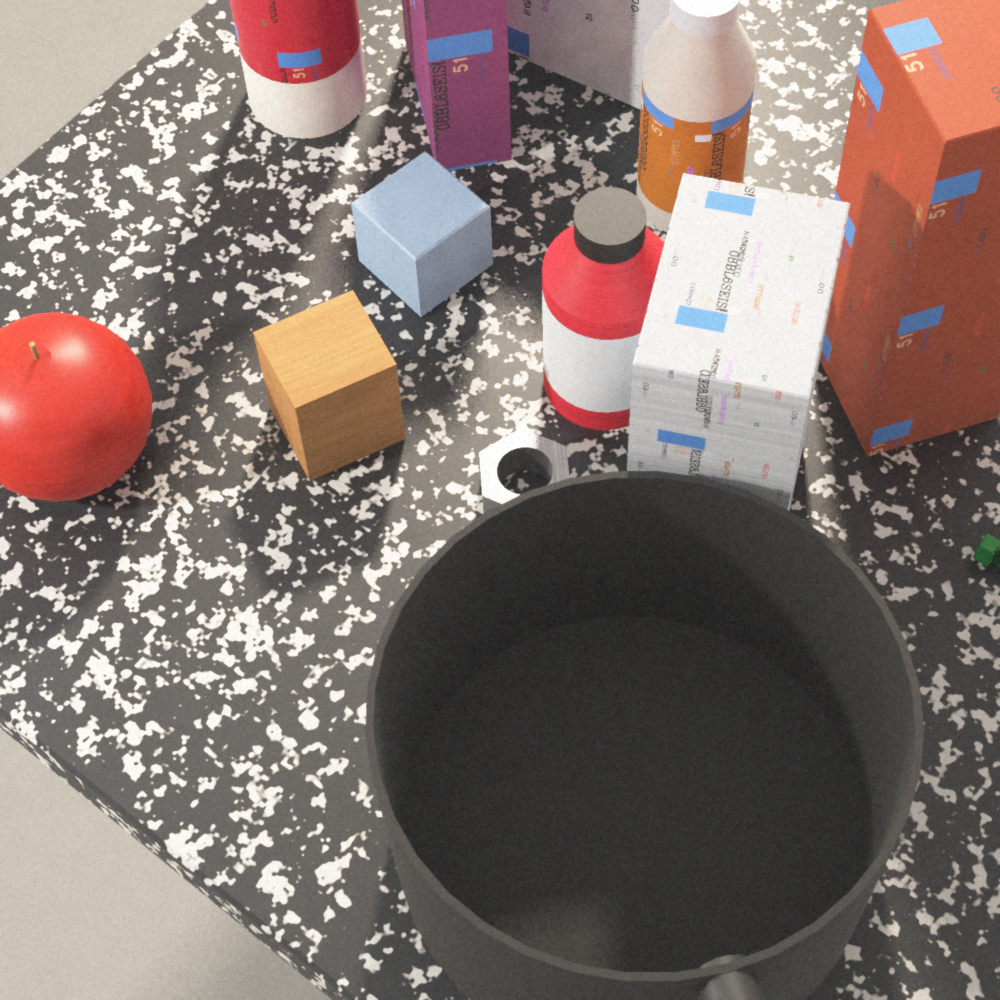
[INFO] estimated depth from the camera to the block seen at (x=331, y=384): 87.7 cm.
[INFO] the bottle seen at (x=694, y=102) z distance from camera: 90.6 cm.
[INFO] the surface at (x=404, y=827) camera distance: 83.5 cm.
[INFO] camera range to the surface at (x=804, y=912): 81.3 cm.
